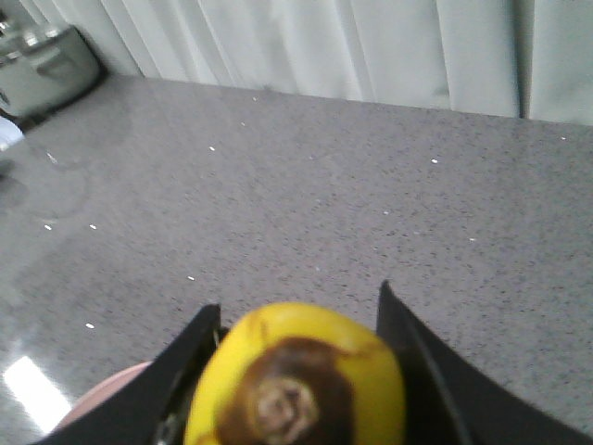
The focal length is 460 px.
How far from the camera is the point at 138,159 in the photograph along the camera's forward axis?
0.76 meters

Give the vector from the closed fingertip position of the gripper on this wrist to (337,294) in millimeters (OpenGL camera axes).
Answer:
(39, -47, -319)

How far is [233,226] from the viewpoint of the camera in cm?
55.9

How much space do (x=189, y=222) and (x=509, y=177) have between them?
381mm

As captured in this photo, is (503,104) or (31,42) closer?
(503,104)

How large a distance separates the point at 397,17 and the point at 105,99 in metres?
0.73

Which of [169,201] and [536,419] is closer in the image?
[536,419]

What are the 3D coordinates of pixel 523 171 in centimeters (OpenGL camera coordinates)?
(24.2, 4.3, -48.2)

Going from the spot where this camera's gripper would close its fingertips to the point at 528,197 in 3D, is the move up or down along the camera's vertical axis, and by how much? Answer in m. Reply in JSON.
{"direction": "up", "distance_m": 0.047}

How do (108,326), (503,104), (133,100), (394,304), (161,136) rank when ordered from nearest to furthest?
1. (394,304)
2. (108,326)
3. (503,104)
4. (161,136)
5. (133,100)

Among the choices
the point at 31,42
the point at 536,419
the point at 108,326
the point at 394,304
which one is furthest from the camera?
the point at 31,42

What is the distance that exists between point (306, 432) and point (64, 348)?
0.50 m

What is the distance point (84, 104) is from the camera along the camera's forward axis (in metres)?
1.05

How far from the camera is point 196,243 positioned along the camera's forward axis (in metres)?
0.56

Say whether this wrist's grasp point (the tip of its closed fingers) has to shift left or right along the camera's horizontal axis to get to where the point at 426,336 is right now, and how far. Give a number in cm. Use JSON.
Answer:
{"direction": "right", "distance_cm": 2.4}

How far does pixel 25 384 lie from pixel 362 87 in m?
0.55

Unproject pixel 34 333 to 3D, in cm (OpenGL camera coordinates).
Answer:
(-29.5, -13.8, -52.5)

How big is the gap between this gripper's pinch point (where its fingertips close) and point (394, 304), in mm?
24

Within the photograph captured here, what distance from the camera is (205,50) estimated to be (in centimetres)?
84.1

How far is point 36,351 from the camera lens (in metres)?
0.50

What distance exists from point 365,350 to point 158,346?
41.1 cm

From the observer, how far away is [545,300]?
0.37 meters

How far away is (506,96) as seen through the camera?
20.95 inches

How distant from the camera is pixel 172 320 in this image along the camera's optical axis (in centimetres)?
47.4

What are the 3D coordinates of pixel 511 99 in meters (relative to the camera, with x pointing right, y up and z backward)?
(0.252, 0.129, -0.531)

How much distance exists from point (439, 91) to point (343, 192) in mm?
185

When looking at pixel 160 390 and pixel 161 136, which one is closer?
pixel 160 390
